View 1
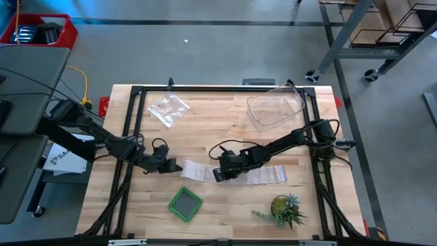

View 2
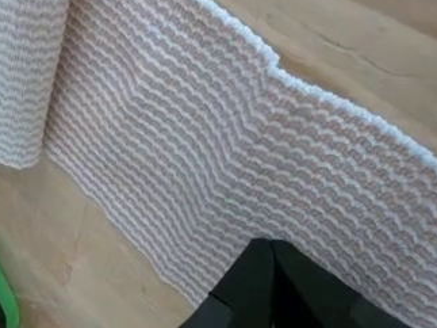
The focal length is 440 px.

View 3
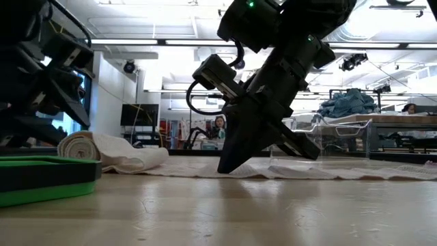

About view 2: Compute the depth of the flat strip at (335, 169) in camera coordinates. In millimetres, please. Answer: 96 mm.
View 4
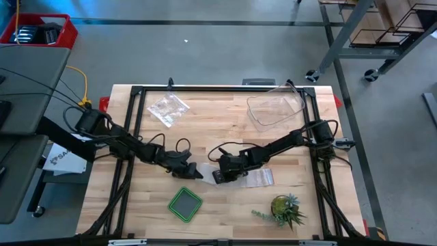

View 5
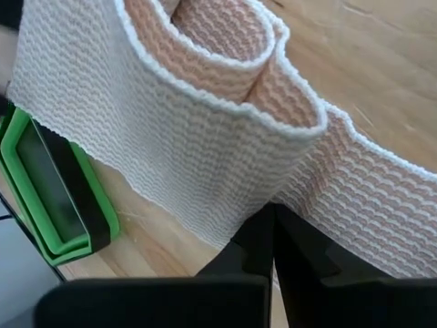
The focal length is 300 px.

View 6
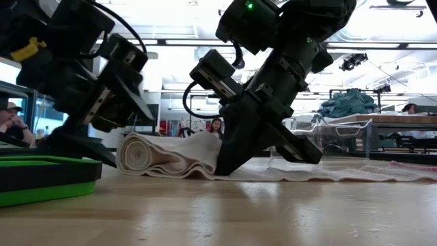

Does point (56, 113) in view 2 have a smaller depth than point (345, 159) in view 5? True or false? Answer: False.
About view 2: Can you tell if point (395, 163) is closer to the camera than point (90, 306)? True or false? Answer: True.
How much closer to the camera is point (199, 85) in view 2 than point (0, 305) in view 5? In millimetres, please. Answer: 2309 mm.
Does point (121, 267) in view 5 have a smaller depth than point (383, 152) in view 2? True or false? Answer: False.
